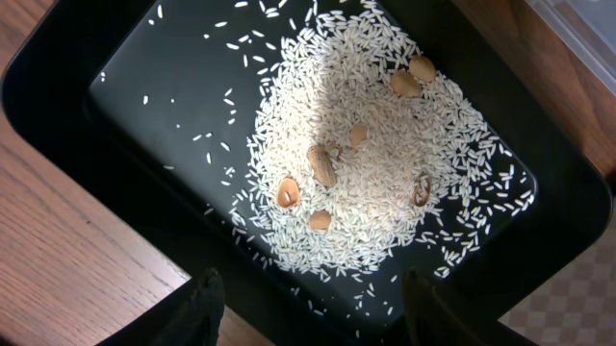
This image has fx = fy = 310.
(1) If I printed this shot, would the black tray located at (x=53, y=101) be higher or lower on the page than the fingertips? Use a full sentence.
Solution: In the shot, the black tray located at (x=53, y=101) appears higher than the fingertips.
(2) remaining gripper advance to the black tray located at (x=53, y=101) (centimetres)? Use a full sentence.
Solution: Looking down the gripper's axis, the fingertips are behind the black tray located at (x=53, y=101) by 9.7 cm.
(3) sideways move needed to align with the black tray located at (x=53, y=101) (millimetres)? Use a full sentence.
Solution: For the fingers to line up with the black tray located at (x=53, y=101), the hand should shift 139 mm to the left.
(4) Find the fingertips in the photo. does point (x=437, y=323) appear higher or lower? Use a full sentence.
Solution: Point (x=437, y=323) is lower in the photo.
